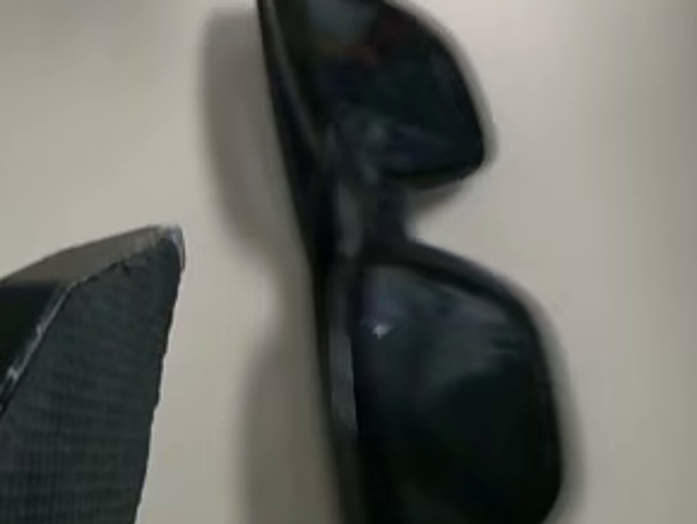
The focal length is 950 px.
**Question:** How far is point [284, 219] from me, looking through this camera in cm? Leave out the unit.
**Answer:** 20.5

**Question:** i need the depth for point [392, 265]
(Unit: cm) Leave out the unit.
**Answer:** 17.9

**Question:** Estimate how far from the lens point [162, 30] is. (Unit: cm) Leave out the unit.
**Answer:** 22.3

**Question:** Point [304, 171] is how far from the camera in cm? Leave out the unit.
**Answer:** 19.3

**Question:** How far is point [678, 80] from where the picture was taken in cm? Leave out the unit.
**Answer:** 23.6

